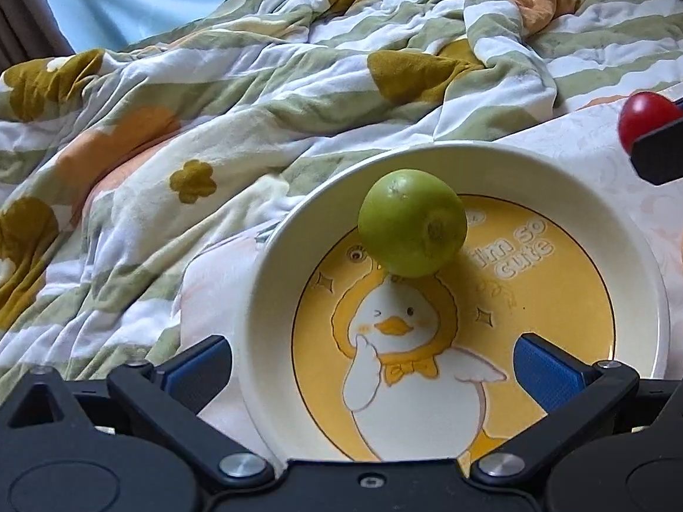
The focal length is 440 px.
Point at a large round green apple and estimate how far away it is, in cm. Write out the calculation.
Position in the image: (412, 219)
Edges: (371, 186), (452, 258)
Apparent size = sqrt((452 - 371)^2 + (258 - 186)^2) = 108 px
True size ≈ 5.0 cm
Depth = focal length * true size / apparent size = 440 * 5.0 / 108 = 20.4 cm
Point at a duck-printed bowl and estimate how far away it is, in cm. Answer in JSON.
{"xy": [360, 362], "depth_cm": 20.2}
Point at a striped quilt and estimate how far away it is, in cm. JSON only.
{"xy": [114, 166], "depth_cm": 63.0}
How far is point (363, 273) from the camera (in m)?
0.23
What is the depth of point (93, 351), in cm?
46.7
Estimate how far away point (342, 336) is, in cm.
21.2
